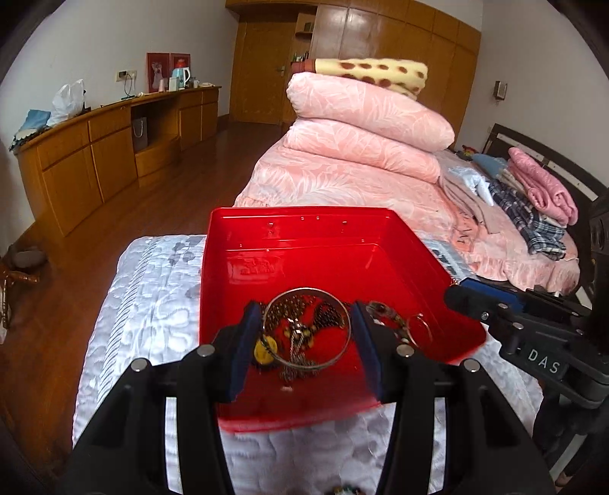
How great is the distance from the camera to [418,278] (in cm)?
27.2

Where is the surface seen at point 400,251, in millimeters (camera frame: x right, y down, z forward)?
(131, 2, 307)

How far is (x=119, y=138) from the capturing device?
3.328ft

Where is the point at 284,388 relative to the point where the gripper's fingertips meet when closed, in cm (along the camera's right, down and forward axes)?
(-1.9, 8.4, 4.7)

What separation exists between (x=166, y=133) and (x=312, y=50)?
214.8cm

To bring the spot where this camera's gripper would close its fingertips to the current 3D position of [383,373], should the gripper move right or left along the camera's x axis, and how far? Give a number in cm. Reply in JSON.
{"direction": "right", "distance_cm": 2.6}

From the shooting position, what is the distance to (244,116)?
335.7 centimetres

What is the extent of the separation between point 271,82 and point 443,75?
2579 mm

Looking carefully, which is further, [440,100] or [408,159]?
[440,100]

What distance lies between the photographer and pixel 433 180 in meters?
0.821

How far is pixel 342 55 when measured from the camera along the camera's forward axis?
88.54 inches

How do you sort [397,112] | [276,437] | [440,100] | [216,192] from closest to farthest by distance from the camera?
1. [276,437]
2. [397,112]
3. [216,192]
4. [440,100]

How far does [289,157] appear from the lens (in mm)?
760

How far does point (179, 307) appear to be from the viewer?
0.726ft

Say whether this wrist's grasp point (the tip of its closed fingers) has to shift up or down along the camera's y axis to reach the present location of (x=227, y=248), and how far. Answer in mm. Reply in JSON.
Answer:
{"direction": "up", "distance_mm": 37}

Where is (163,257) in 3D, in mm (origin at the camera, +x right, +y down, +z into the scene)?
(-190, 10, 270)

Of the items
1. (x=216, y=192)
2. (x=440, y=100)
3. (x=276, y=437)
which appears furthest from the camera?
(x=440, y=100)

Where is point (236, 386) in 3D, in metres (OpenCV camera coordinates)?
(-0.023, 0.046, 0.067)

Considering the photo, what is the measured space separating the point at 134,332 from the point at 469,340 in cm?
34.3

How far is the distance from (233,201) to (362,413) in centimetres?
137.0

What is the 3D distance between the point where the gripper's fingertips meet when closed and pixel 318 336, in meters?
0.105

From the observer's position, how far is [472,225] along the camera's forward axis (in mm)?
677

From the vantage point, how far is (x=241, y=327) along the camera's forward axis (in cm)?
9.3

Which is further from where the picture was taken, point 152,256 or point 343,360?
point 152,256

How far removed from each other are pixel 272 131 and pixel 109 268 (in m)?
2.768

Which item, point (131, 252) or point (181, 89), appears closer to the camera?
point (131, 252)

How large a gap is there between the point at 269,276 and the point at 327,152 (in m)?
0.662
